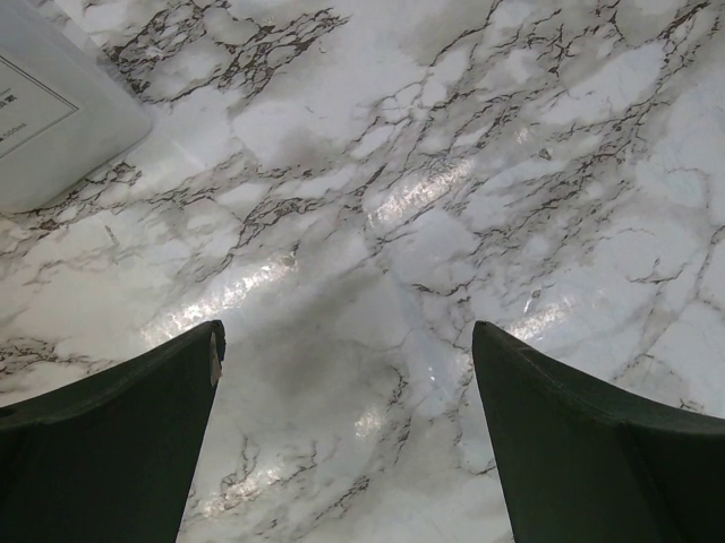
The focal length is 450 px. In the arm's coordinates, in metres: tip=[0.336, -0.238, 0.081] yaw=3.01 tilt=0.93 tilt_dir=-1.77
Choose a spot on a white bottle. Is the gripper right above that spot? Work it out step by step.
White bottle: pixel (69, 119)
Where the gripper would land: (341, 323)
Error right in the image ≈ -0.100 m
Error up in the image ≈ 0.077 m
Image right, in the arm's axes = (cos(yaw), sin(yaw)) = (cos(3.01), sin(3.01)) = (-0.991, 0.131)
Image up, in the arm's axes = (-sin(yaw), cos(yaw)) = (-0.131, -0.991)
Move = error right × image right + error up × image up = -0.100 × (-0.991, 0.131) + 0.077 × (-0.131, -0.991) = (0.089, -0.089) m
New position = tip + move = (0.336, -0.238) + (0.089, -0.089) = (0.425, -0.327) m
Distance to move = √(0.089² + (-0.089)²) = 0.126 m
Lined up (within 0.02 m)? 0.126 ≥ 0.02, so no
